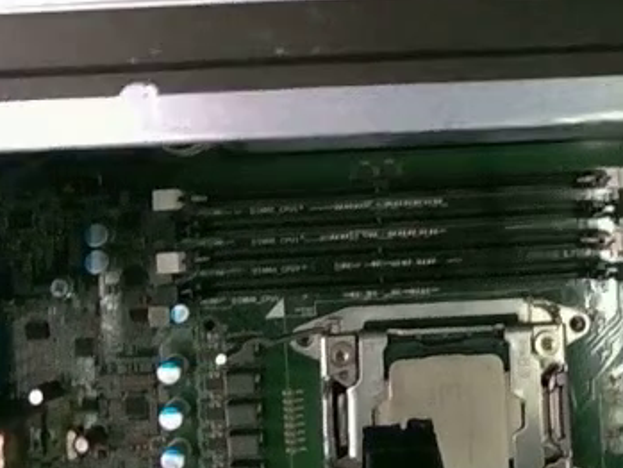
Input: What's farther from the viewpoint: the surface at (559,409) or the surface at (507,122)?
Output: the surface at (559,409)
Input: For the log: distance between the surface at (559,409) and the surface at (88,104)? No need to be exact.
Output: 0.20 m
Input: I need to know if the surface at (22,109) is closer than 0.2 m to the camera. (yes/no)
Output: yes
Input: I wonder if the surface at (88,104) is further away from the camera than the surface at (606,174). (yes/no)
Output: no
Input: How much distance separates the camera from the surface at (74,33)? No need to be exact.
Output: 0.09 m
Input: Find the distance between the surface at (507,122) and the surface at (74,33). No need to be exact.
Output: 0.06 m
